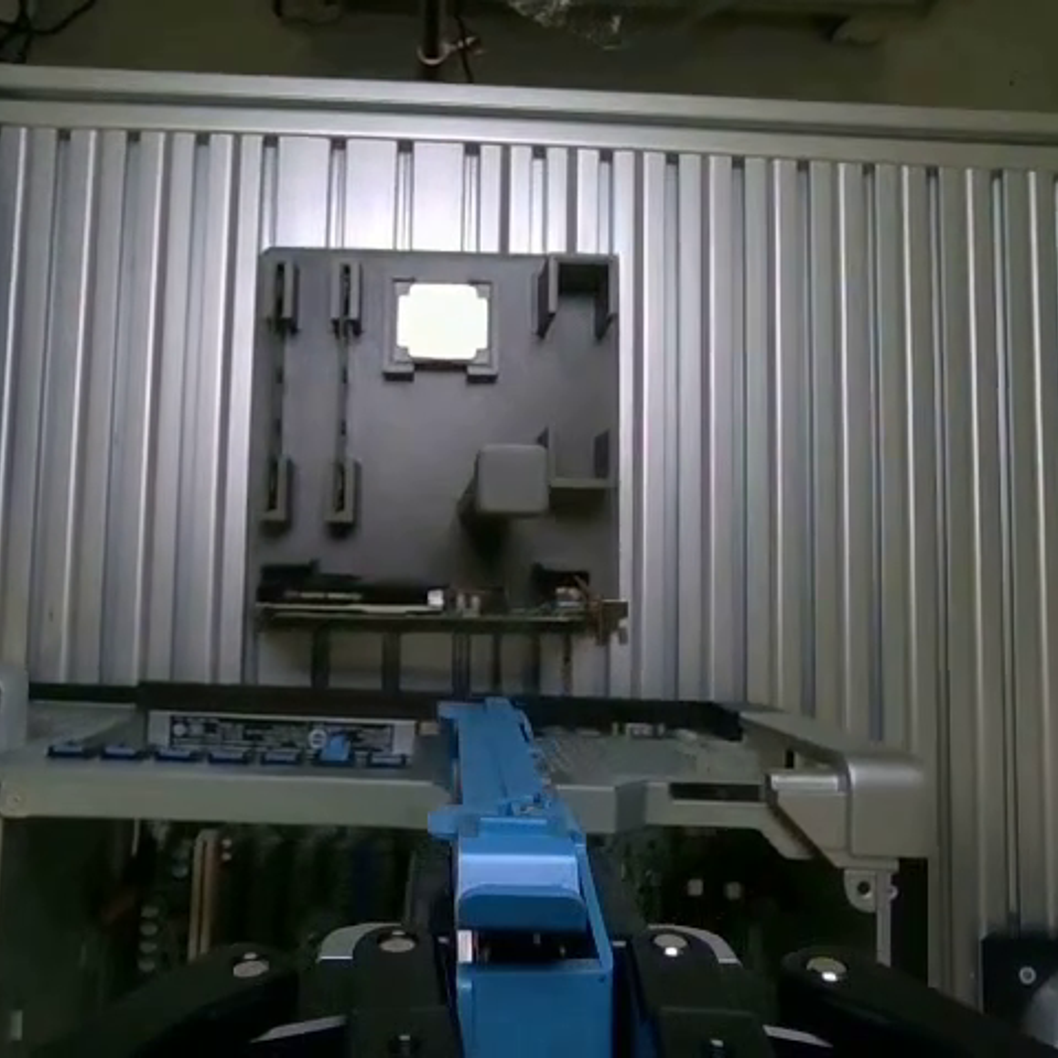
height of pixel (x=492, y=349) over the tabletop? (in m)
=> 0.016
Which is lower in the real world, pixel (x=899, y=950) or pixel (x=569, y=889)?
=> pixel (x=899, y=950)
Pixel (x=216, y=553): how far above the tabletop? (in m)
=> 0.000
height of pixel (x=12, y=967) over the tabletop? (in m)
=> 0.143
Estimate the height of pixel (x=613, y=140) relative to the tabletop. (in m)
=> 0.000
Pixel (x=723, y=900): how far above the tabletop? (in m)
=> 0.025
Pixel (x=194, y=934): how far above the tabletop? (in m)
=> 0.023
